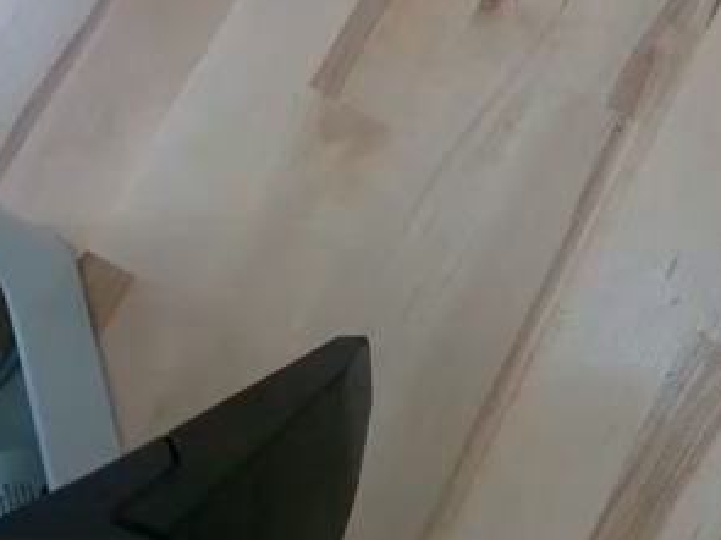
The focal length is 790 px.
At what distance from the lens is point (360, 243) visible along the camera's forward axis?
31.2 centimetres

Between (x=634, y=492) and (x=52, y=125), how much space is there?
0.27 meters

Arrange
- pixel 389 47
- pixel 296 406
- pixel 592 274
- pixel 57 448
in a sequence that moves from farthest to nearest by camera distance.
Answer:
pixel 389 47
pixel 592 274
pixel 57 448
pixel 296 406

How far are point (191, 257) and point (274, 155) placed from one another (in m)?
0.05

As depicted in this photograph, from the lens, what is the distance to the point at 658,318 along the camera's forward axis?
288 mm

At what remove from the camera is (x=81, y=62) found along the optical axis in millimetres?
340

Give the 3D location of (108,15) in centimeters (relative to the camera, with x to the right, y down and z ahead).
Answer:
(-9.9, -10.3, 34.1)

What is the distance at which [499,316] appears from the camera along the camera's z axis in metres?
0.30

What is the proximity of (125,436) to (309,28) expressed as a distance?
0.17 m

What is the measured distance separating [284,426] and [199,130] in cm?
26.2

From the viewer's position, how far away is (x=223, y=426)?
0.08 m

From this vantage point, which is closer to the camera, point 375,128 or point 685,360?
point 685,360

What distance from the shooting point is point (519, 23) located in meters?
0.31

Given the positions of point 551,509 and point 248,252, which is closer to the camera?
point 551,509

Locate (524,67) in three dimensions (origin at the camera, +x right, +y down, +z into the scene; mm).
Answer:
(65, -81, 308)

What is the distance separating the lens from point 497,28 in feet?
1.02

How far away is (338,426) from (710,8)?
0.28 metres

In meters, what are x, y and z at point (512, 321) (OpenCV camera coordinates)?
(0.058, 0.020, 0.299)

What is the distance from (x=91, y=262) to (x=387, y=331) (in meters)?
0.12

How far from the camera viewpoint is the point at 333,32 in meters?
0.32

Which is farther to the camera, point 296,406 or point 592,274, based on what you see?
point 592,274

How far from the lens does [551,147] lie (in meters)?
0.30

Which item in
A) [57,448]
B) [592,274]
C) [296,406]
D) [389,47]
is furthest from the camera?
[389,47]
